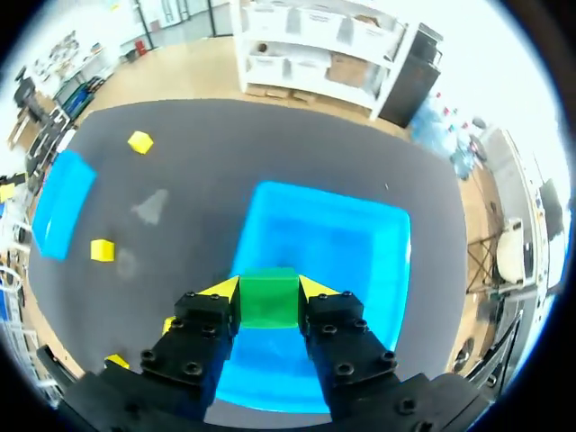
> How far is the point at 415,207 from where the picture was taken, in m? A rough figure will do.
It's roughly 0.25 meters from the lens.
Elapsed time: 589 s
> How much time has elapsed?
The elapsed time is 589 seconds.
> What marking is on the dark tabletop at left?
There is a pale, greyish smudge on the dark tabletop.
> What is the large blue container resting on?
The dark grey table
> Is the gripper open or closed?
The gripper is closed around a green cube.
